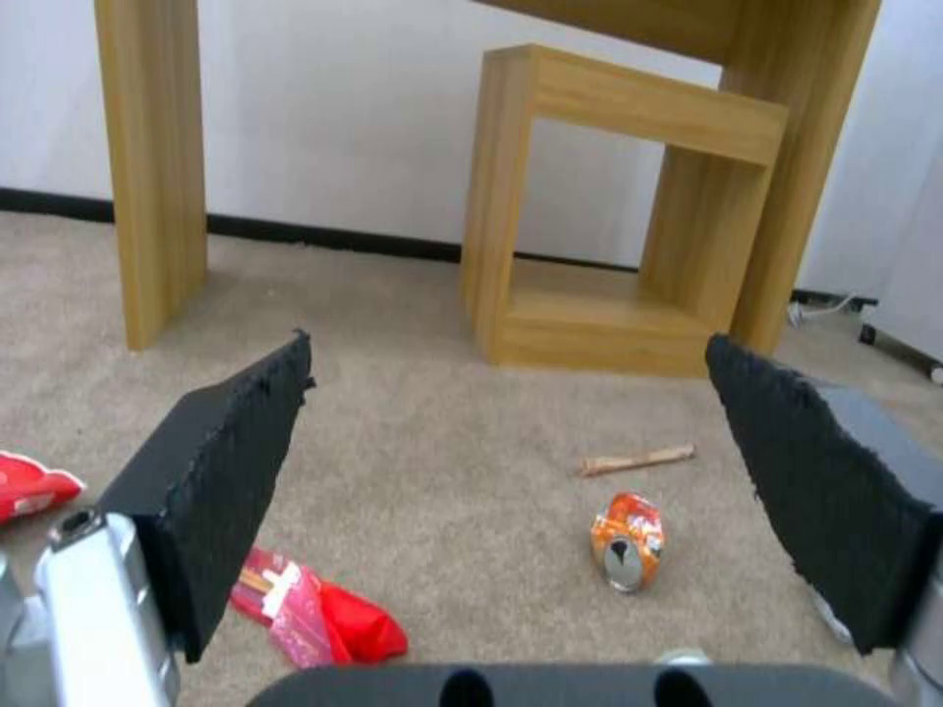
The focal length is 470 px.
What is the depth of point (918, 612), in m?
0.075
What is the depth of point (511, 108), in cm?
94.4
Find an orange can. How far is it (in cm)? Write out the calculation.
Location: (627, 536)
Endpoints: (590, 533), (661, 551)
Size in pixels = √((661 - 590)² + (551 - 533)²) = 73 px
Real size ≈ 8.8 cm
Depth = focal length · real size / size in pixels = 470 · 8.8 / 73 = 56.7 cm
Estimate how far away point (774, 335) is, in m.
1.093
